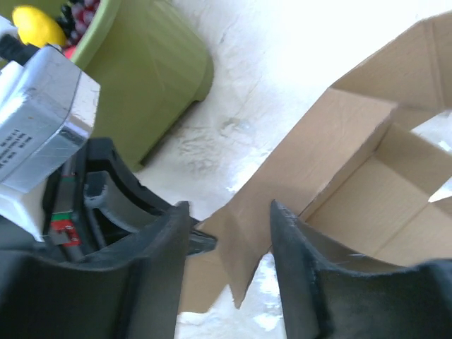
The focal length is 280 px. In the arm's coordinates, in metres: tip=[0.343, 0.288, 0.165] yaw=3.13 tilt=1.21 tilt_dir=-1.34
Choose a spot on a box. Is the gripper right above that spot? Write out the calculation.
Box: at (380, 178)
Spot straight below the gripper: (257, 213)
Offset right in the picture ≈ 0.064 m
Offset up in the picture ≈ 0.037 m
Picture right, in the arm's axes = (cos(yaw), sin(yaw)) = (cos(3.13), sin(3.13)) = (-1.000, 0.012)
Picture up, in the arm's axes = (-sin(yaw), cos(yaw)) = (-0.012, -1.000)
Move = offset right × picture right + offset up × picture up = 0.064 × (-1.000, 0.012) + 0.037 × (-0.012, -1.000) = (-0.064, -0.036) m
Target = tip + move = (0.343, 0.288) + (-0.064, -0.036) = (0.279, 0.252) m
Distance to move = √((-0.064)² + (-0.036)²) = 0.073 m
Lined up (within 0.02 m)? 0.073 ≥ 0.02, so no
